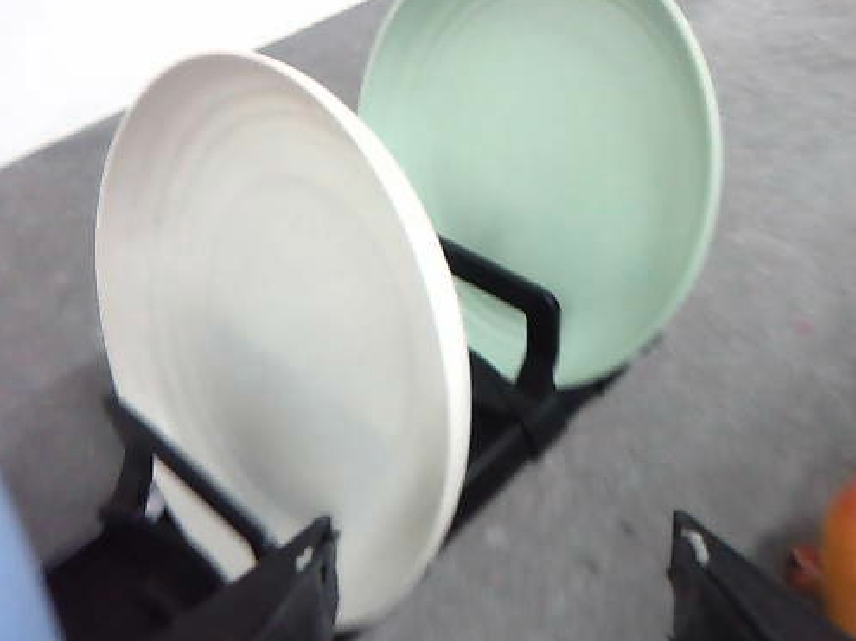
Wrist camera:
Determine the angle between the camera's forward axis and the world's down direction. 48°
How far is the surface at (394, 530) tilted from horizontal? 56°
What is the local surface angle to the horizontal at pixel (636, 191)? 63°
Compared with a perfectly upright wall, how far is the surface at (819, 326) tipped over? 90°
